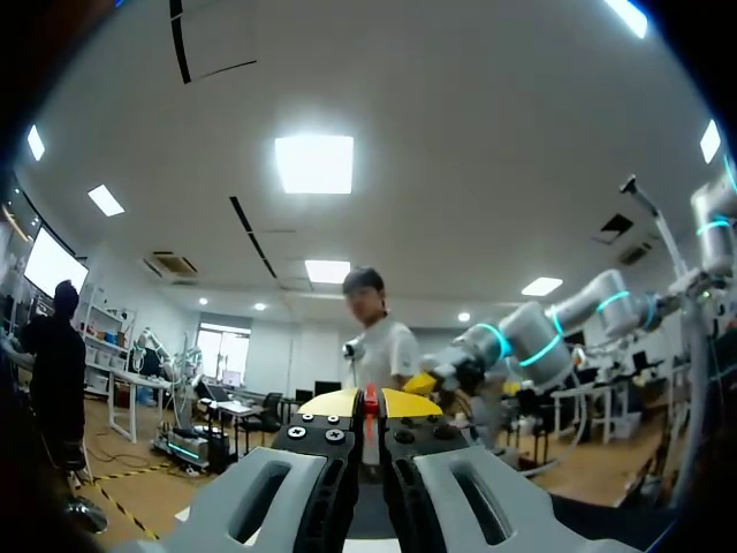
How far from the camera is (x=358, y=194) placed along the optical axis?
203.5 centimetres

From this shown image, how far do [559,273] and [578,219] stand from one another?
4.903 feet

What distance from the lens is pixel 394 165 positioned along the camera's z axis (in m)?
1.75

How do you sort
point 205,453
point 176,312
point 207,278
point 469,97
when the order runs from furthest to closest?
point 176,312 → point 207,278 → point 205,453 → point 469,97

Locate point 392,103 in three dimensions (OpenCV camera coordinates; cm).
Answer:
(11.7, -117.0, 125.3)

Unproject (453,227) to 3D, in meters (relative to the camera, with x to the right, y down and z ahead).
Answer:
(0.827, -0.597, 2.413)

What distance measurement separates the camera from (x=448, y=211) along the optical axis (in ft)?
7.22

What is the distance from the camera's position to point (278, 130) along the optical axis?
1.40 m

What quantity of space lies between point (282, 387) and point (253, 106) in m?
4.87

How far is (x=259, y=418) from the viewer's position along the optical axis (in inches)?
93.83

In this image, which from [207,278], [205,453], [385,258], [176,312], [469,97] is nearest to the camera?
[469,97]

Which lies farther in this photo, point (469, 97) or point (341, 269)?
point (341, 269)

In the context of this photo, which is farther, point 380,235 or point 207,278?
point 207,278

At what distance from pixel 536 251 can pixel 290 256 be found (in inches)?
126.57

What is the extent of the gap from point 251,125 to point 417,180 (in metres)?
1.39

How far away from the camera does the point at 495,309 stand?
458.4cm

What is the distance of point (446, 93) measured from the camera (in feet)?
3.78

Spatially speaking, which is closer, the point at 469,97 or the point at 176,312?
the point at 469,97

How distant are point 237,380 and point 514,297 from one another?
5981 mm

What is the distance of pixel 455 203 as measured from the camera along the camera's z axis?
2.10m

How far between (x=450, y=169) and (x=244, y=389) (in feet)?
17.64

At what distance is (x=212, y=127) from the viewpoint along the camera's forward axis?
1233 millimetres

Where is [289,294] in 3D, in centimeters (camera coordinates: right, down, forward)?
(-136.2, 15.8, 378.6)
